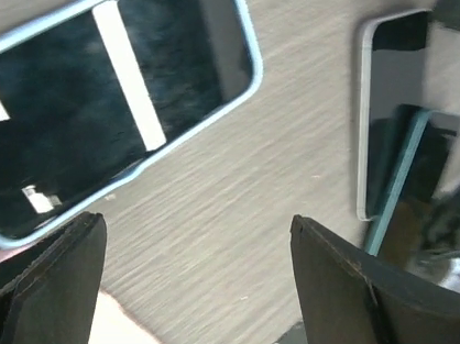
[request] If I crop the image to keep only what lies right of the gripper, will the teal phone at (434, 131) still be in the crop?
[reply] Yes
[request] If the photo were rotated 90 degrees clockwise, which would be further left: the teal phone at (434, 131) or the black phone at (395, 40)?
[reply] The teal phone
